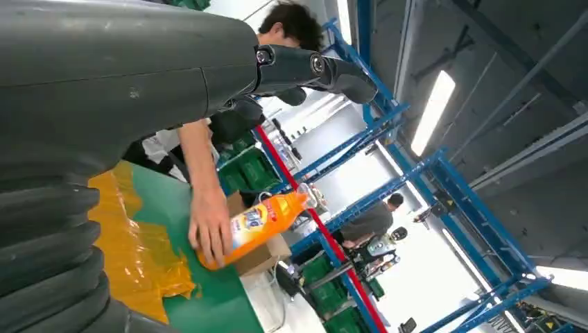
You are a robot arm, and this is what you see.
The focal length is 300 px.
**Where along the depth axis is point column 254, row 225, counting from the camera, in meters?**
~0.665 meters

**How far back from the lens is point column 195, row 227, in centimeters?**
~67.1 centimeters

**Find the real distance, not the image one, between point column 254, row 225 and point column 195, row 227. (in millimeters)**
~135 millimeters

